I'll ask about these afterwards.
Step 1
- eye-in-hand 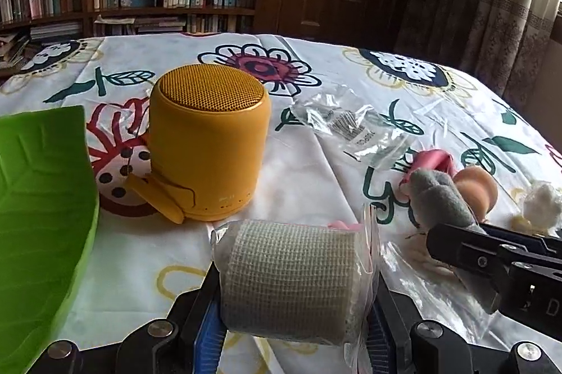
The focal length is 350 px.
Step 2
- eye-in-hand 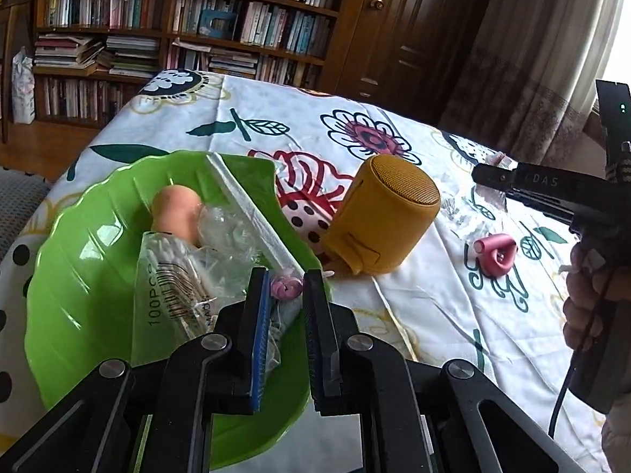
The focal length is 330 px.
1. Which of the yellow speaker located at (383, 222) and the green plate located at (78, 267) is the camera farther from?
the yellow speaker
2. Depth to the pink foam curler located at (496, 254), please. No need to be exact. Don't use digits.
three hundred seven millimetres
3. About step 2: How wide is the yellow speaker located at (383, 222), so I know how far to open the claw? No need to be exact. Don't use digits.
sixty-seven millimetres
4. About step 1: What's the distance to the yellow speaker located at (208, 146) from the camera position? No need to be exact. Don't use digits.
one hundred seventy-four millimetres
